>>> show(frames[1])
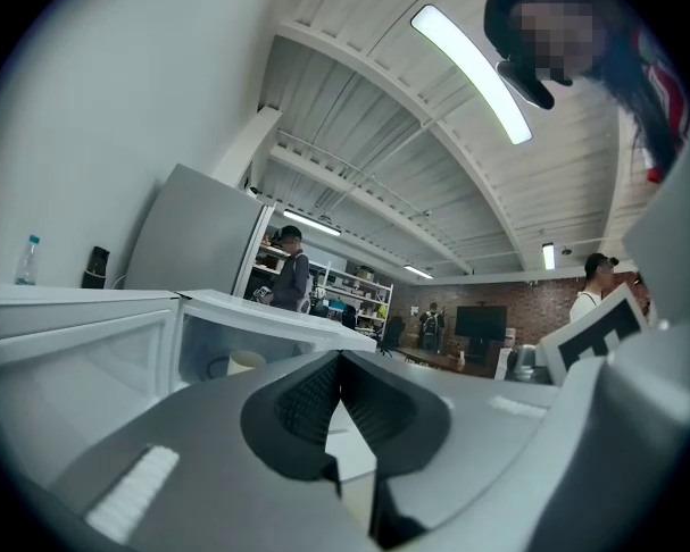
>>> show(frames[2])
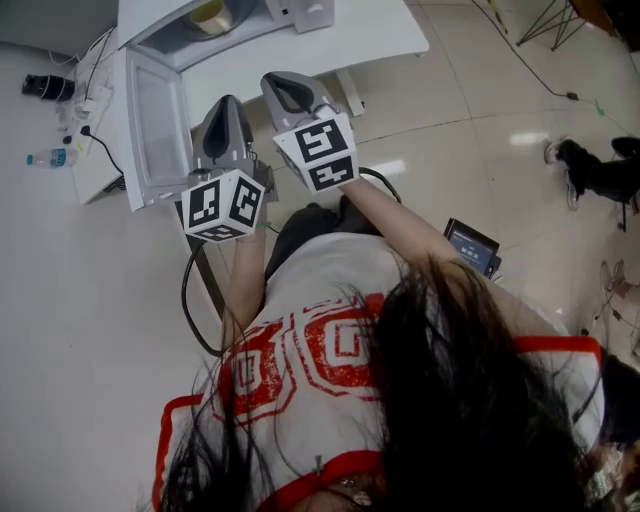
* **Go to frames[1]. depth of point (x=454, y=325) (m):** 3.48
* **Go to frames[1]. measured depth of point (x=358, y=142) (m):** 1.61
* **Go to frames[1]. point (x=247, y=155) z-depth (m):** 1.15
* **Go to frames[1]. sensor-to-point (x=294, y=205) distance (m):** 3.14
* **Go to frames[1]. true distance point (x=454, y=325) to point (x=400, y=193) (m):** 3.12
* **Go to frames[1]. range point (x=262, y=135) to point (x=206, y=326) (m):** 1.70
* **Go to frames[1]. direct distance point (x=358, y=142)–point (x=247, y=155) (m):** 1.18
